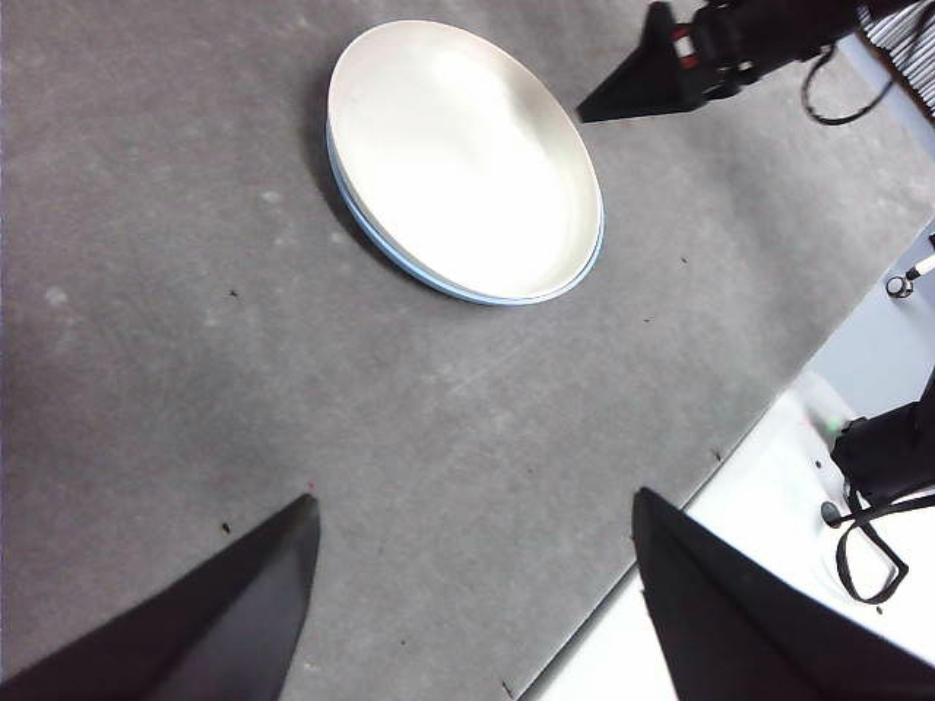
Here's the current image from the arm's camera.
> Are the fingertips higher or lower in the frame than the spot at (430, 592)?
higher
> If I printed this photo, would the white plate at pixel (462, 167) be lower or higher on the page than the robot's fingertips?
higher
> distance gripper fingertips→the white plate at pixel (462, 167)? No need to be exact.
37 centimetres
